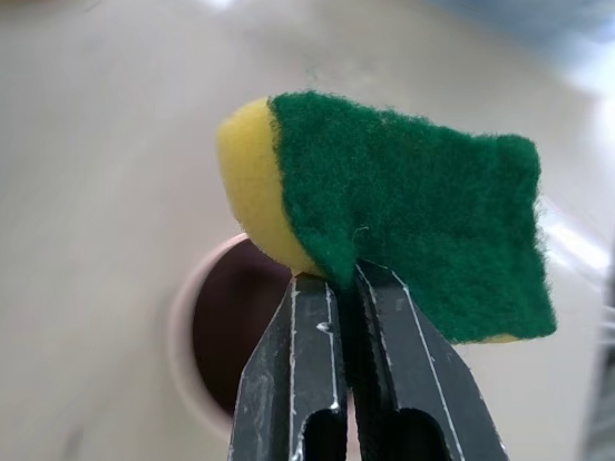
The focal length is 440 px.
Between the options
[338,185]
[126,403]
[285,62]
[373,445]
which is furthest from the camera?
[285,62]

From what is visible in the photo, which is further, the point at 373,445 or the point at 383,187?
the point at 383,187

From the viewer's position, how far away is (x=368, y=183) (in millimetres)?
99

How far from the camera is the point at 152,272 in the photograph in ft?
0.768

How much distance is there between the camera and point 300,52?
31.9 centimetres

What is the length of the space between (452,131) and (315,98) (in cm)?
4.1

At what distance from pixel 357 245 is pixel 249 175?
0.095ft

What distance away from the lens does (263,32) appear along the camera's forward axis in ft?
1.022

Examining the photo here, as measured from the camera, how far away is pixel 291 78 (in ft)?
1.021

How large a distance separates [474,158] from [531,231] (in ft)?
0.088

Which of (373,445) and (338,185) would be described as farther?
(338,185)

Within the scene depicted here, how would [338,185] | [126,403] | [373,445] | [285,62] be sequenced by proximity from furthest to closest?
[285,62]
[126,403]
[338,185]
[373,445]

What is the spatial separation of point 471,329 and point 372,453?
5.4cm

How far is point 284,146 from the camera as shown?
0.272 ft

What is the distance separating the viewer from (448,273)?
0.359 ft

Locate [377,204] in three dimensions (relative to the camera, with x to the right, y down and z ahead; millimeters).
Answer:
(16, -6, 101)

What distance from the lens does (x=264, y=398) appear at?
6.0 centimetres

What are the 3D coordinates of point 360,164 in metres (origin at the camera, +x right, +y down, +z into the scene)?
(0.012, -0.015, 0.097)

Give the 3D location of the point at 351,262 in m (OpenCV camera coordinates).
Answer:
(0.008, 0.006, 0.083)

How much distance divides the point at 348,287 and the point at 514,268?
6.0 centimetres

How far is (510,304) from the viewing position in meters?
0.115

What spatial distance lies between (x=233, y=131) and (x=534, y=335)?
0.093 meters
